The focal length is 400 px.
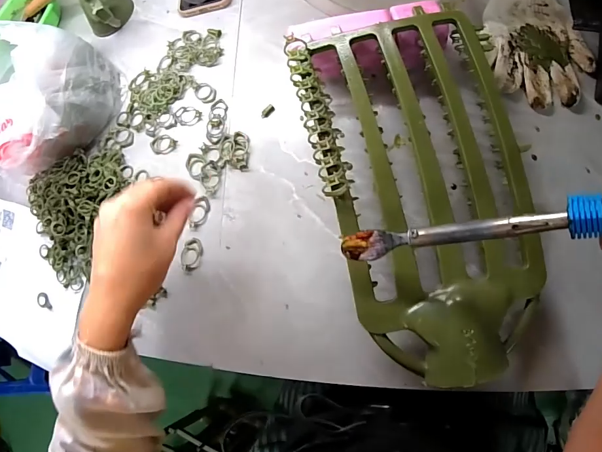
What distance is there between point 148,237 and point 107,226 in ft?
0.12

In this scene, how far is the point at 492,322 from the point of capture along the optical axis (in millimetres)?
308

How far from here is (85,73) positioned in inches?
17.57

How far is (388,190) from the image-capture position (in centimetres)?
34.6

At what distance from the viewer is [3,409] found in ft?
4.57

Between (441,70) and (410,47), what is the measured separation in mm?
72

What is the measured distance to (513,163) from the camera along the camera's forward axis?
324 millimetres

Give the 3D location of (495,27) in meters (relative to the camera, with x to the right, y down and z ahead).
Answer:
(0.237, -0.235, 0.398)

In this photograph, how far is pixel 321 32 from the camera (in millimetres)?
373

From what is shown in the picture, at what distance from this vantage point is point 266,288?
41.8 cm

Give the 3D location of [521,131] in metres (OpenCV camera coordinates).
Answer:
(0.245, -0.106, 0.389)

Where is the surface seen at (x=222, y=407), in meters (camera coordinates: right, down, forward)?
(-0.218, 0.526, 1.071)

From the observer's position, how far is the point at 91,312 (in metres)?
0.28

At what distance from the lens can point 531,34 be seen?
39.0 cm

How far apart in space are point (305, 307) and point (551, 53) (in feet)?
1.37
